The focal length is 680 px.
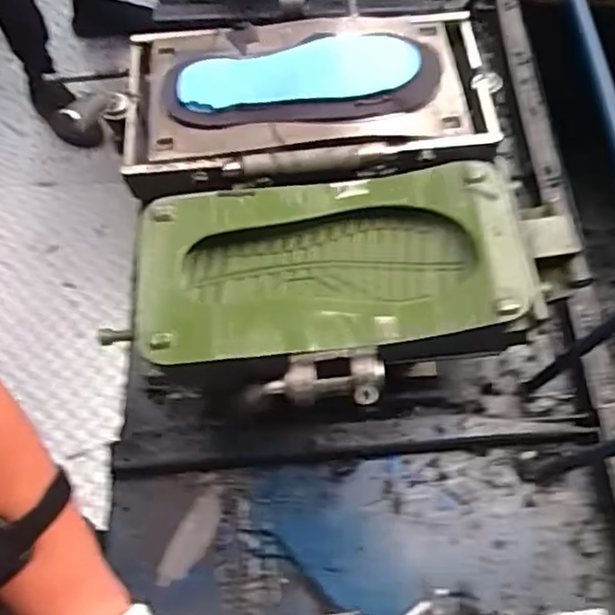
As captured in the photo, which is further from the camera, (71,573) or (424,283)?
(424,283)

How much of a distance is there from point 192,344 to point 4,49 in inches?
70.85

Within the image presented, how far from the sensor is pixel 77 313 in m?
1.592

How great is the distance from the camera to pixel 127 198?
5.631 feet

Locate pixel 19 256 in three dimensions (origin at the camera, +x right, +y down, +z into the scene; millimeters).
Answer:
(-695, -126, 1683)

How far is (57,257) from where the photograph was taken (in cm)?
167.0

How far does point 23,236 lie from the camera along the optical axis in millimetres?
1716

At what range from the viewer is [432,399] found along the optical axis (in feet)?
2.372

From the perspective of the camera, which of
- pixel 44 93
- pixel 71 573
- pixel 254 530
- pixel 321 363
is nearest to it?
pixel 71 573

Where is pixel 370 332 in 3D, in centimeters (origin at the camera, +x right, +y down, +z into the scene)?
(5.5, 2.0, 58.1)

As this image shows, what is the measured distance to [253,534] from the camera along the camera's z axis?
0.679 metres

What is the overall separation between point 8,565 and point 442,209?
17.12 inches

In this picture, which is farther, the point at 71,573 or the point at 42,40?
the point at 42,40

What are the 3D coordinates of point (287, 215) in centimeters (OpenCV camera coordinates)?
(-1.8, -8.8, 63.9)

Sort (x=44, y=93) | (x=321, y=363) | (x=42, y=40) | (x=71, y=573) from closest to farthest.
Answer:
1. (x=71, y=573)
2. (x=321, y=363)
3. (x=42, y=40)
4. (x=44, y=93)

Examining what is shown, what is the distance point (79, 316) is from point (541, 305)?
1243mm

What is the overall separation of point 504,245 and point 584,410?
234mm

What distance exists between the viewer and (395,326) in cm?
57.9

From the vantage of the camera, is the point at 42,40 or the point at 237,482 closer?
the point at 237,482

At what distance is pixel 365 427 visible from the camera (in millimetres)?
694

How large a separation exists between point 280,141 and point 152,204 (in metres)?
0.139

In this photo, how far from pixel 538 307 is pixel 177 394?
1.257 feet

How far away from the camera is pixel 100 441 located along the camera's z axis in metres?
1.442
